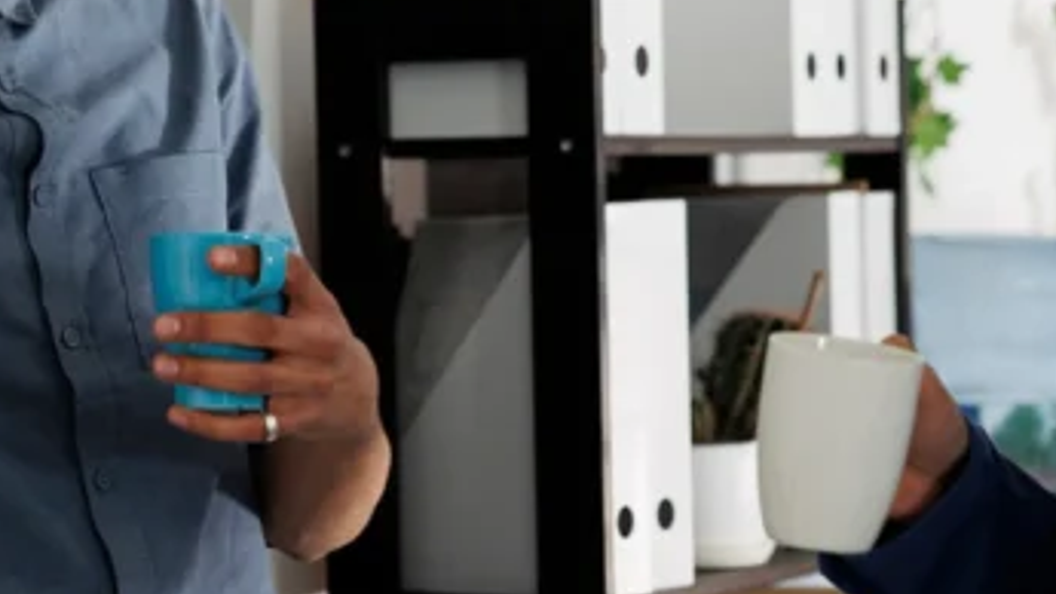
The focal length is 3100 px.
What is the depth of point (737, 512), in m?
2.797
